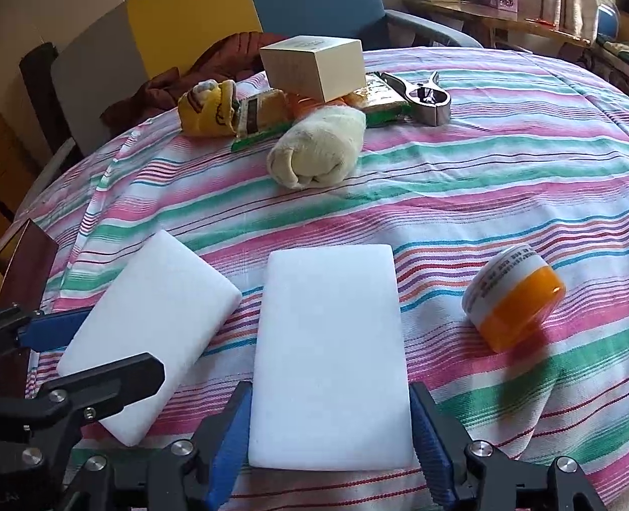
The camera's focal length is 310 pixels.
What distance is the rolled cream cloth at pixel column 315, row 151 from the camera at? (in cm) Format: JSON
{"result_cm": 18.0}
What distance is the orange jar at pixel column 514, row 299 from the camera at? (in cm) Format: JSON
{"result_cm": 9.1}
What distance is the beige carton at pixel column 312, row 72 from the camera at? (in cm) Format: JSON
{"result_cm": 22.8}
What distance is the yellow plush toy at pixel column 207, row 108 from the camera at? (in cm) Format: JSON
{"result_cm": 27.4}
